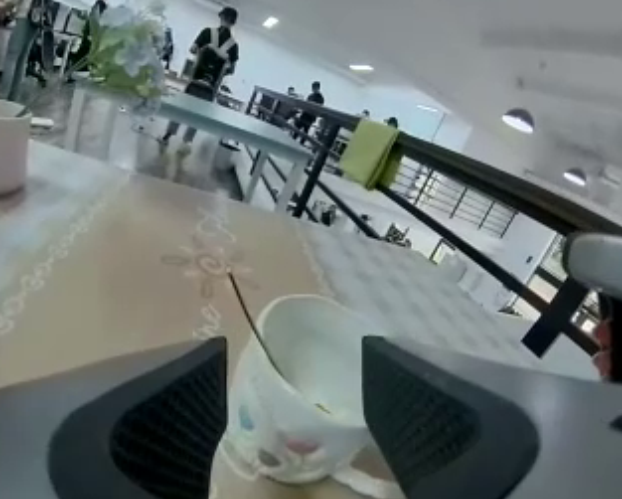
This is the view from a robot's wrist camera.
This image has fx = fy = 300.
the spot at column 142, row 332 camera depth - 210 millimetres
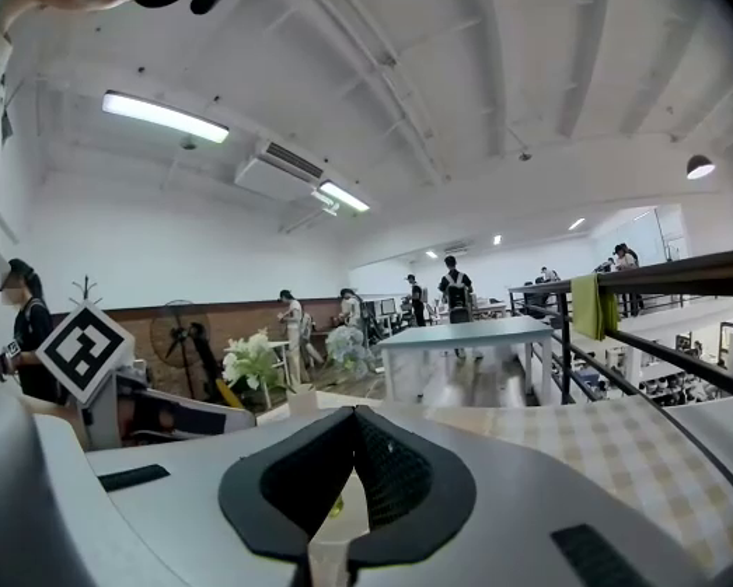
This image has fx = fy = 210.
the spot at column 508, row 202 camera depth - 3297 millimetres
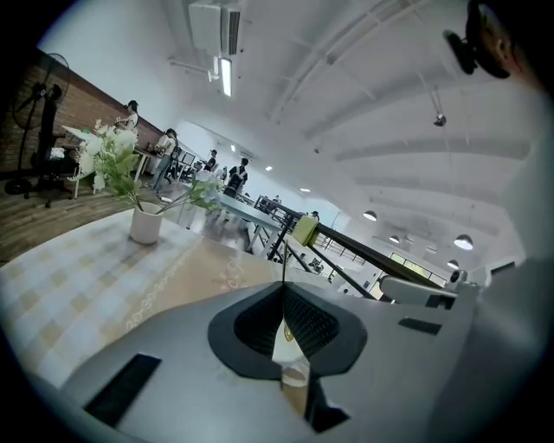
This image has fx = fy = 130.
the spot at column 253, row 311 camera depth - 70 millimetres
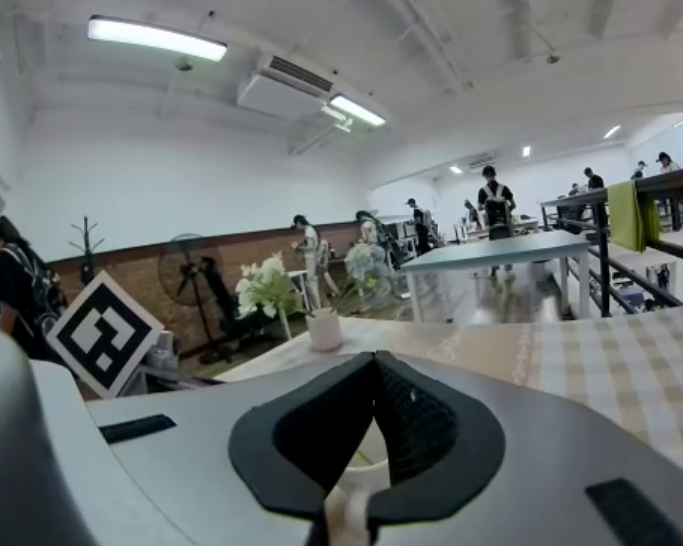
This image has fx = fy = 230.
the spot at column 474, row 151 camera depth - 3078 millimetres
